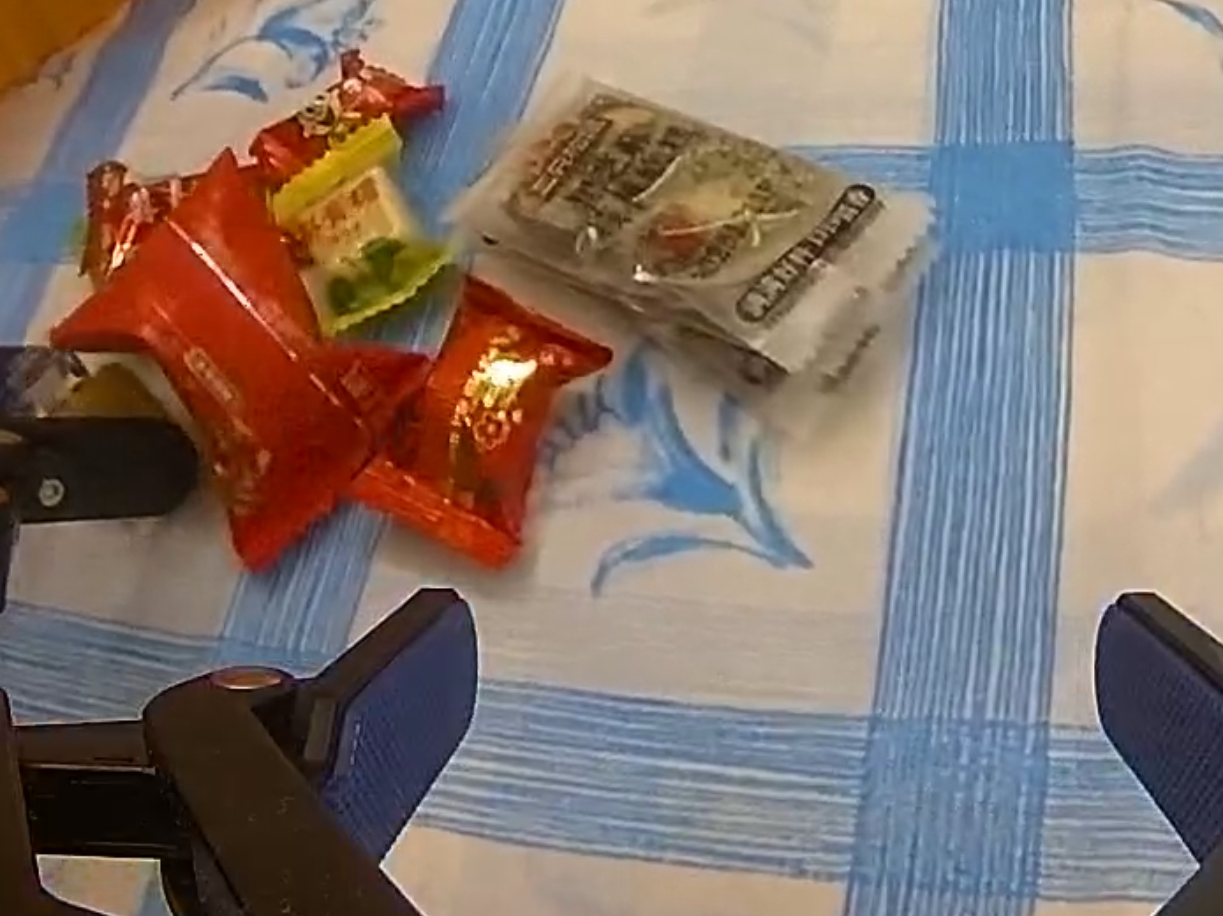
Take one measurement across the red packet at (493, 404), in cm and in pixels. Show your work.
Real size ≈ 4.4 cm
Endpoints: (427, 535), (539, 316)
Size in pixels = √((539 − 427)² + (535 − 316)²) = 246 px
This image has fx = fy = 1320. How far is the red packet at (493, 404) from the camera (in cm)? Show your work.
Distance = focal length × real size / size in pixels = 1320 × 4.4 / 246 = 23.6 cm
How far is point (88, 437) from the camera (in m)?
0.21
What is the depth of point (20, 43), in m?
0.33
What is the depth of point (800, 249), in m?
0.22
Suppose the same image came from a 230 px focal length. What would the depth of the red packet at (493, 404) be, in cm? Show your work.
Distance = focal length × real size / size in pixels = 230 × 4.4 / 246 = 4.1 cm
